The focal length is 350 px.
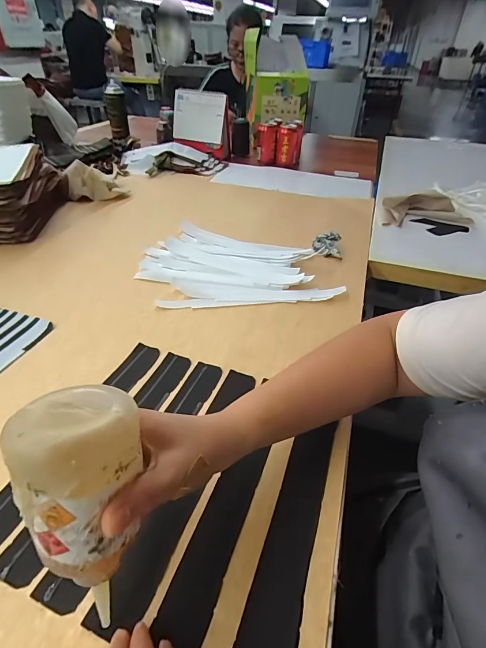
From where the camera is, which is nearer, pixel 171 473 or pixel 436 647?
pixel 171 473

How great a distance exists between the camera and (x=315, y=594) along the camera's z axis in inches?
10.18

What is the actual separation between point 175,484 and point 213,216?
0.799 metres

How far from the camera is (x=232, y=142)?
45.43 inches

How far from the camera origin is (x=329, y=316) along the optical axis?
513 mm

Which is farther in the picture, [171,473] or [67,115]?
[67,115]

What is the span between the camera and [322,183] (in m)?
1.068

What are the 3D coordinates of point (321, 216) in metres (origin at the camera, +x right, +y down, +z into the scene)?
(0.197, -0.269, 0.876)

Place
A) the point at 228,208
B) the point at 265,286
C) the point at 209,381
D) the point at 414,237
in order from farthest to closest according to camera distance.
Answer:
1. the point at 228,208
2. the point at 414,237
3. the point at 265,286
4. the point at 209,381

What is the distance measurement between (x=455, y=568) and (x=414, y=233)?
675 mm

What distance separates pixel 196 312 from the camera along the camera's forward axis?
52.9 cm

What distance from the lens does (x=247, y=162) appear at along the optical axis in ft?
3.563

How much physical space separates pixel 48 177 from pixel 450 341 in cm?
83.9

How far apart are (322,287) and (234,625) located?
1.437 ft

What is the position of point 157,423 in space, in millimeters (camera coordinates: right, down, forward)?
(-59, 68, 241)

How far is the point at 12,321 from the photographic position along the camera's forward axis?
1.637ft

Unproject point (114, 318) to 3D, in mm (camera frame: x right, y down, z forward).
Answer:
(-185, -8, 507)

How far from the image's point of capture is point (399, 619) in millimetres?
295

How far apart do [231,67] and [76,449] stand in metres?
2.111

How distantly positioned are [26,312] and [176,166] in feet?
2.254

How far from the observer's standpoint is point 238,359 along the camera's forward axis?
447 mm

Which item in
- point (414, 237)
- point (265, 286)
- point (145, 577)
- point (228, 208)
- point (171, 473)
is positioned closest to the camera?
point (171, 473)

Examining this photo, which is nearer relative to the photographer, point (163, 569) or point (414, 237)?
point (163, 569)
